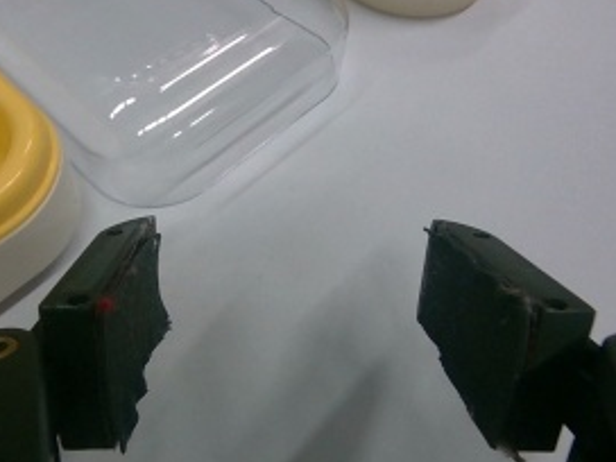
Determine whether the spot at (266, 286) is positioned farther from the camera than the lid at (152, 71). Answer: No.
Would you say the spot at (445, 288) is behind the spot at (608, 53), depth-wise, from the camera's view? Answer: No.
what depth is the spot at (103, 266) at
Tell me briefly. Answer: Around 3.0 inches.
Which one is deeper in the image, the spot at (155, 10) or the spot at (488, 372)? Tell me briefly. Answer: It would be the spot at (155, 10).
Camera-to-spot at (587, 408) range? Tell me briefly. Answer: Somewhere near 2.8 inches.
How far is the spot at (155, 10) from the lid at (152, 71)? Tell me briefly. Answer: Around 1.3 inches, point to point.
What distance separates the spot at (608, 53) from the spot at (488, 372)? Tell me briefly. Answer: Approximately 6.3 inches.
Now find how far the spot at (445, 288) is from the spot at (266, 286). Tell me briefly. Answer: I'd say 2.0 inches.
